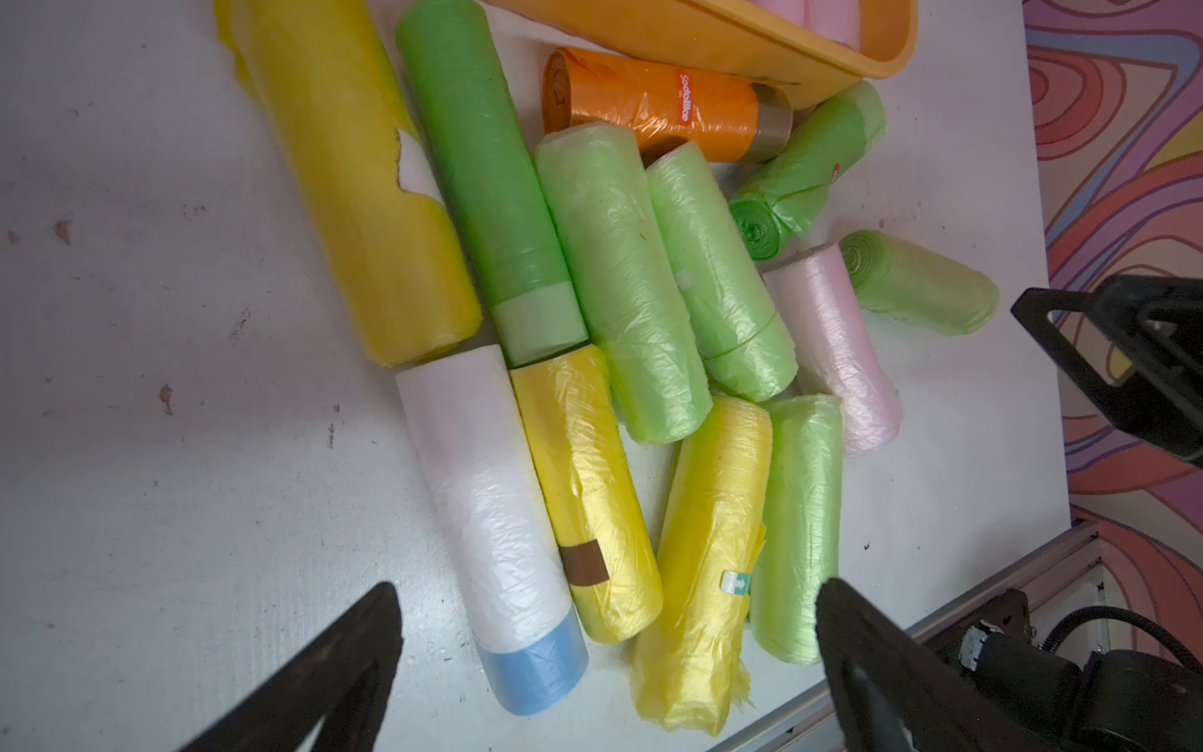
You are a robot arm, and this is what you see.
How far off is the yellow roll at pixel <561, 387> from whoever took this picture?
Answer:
Approximately 186mm
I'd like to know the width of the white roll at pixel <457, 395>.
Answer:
Approximately 42mm
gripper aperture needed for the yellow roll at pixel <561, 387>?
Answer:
Approximately 42mm
